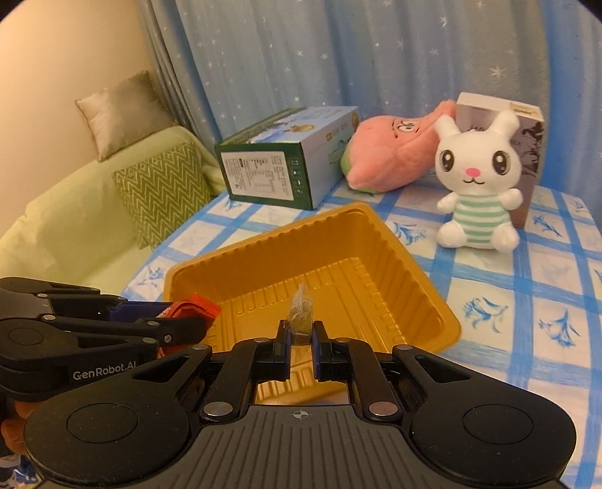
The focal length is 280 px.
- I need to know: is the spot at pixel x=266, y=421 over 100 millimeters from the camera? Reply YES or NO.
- NO.
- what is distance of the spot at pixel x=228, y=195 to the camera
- 599 millimeters.
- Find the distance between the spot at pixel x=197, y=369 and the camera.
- 75 millimeters.
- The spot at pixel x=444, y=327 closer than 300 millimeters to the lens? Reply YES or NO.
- YES.
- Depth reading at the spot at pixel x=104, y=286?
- 1063 millimeters.
